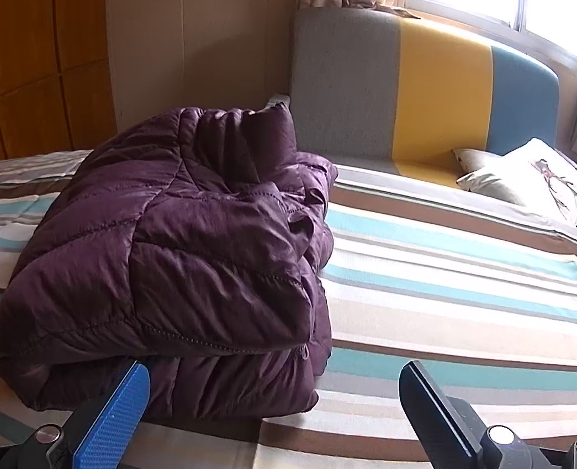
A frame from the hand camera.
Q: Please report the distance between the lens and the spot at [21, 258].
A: roughly 17.2 centimeters
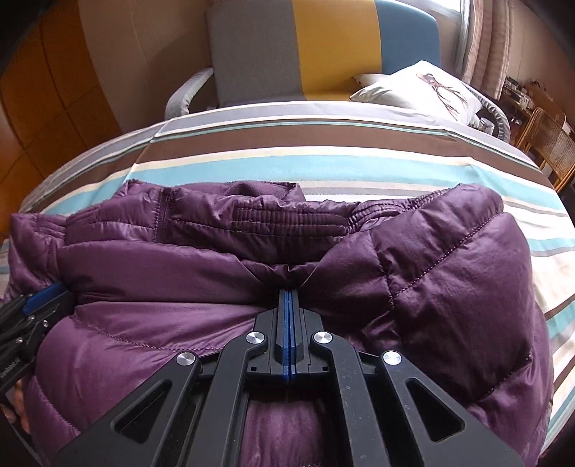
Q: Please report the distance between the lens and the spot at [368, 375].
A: roughly 6.3 centimeters
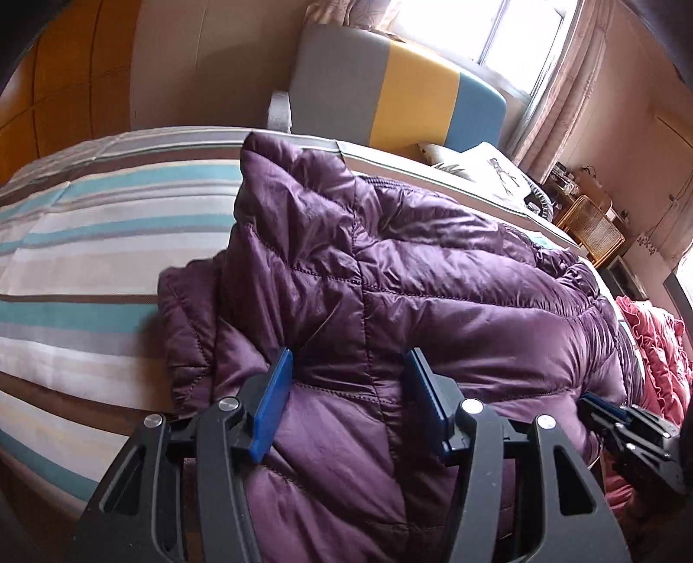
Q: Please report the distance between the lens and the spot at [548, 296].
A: roughly 14.0 centimeters
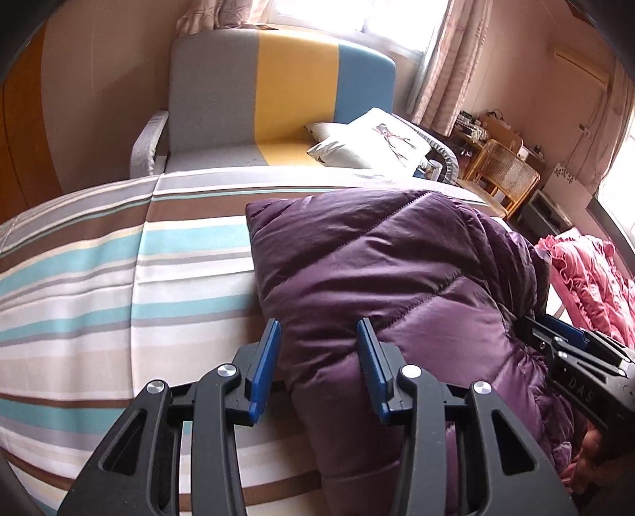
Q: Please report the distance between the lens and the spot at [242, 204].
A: roughly 33.0 centimeters
